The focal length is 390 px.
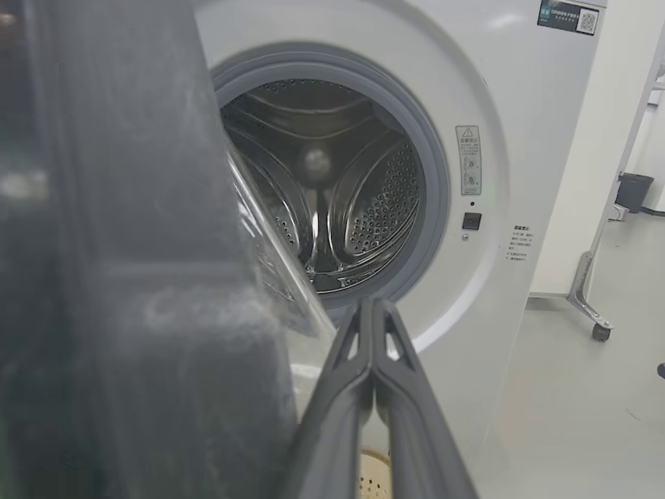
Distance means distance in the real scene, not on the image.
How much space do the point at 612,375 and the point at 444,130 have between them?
3.059ft

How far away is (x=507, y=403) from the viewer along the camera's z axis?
0.84 metres

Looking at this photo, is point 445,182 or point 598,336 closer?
point 445,182

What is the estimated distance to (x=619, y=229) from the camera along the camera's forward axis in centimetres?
252.6

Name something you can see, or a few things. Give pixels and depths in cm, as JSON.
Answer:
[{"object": "dark bin", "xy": [634, 192], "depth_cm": 294.3}]

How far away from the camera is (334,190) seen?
0.81 meters

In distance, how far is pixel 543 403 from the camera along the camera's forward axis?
84.2 cm

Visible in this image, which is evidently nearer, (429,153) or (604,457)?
(429,153)

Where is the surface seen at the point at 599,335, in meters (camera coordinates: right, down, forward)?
(0.820, 0.264, 1.118)

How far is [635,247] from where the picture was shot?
7.005ft

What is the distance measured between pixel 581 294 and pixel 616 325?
0.518 ft

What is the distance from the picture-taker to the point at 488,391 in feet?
1.83

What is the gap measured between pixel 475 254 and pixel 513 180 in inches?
4.09

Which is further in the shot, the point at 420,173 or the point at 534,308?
the point at 534,308

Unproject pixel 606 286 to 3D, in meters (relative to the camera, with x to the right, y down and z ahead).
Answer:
(1.160, 0.154, 1.547)

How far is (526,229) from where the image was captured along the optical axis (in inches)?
18.34

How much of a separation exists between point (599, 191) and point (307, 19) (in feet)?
3.62

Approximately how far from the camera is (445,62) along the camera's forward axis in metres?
0.41
